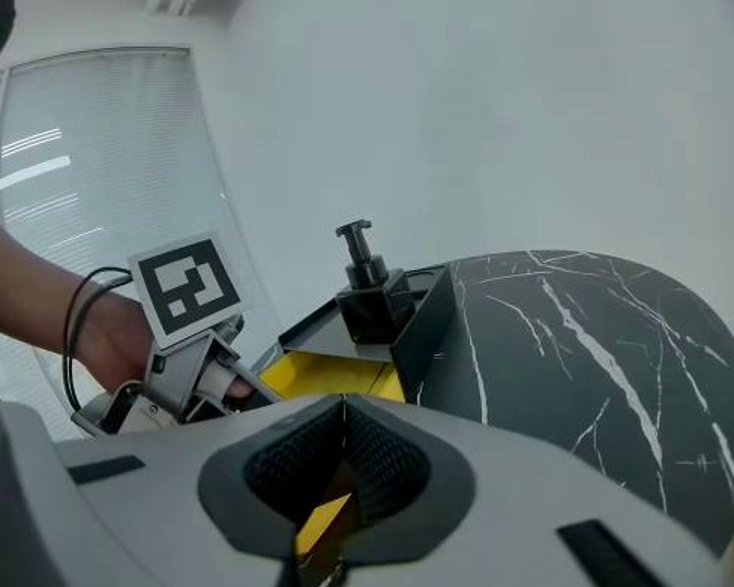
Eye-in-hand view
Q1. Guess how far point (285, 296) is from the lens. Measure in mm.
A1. 1073

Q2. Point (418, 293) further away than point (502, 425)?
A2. Yes.

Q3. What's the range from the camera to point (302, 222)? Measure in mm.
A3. 893

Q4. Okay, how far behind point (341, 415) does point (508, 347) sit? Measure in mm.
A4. 165

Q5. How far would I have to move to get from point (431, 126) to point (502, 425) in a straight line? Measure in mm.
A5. 784

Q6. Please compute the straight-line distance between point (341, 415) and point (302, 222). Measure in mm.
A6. 907

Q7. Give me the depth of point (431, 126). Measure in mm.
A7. 609

